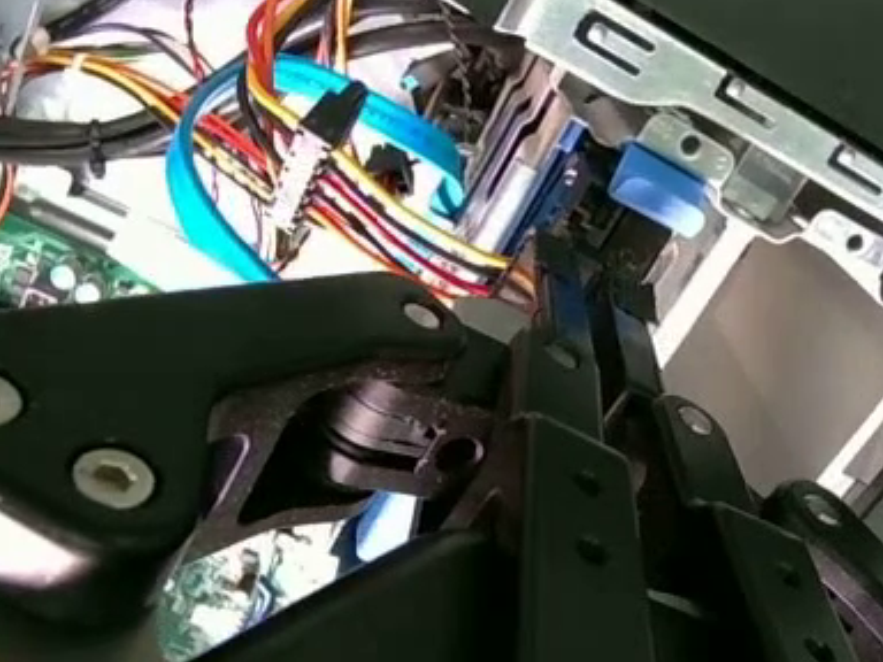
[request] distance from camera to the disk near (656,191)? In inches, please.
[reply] It's about 6.1 inches away.
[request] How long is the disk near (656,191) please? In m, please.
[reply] That's around 0.017 meters.
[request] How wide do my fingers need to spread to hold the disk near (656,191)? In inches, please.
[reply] Looks like 0.4 inches.
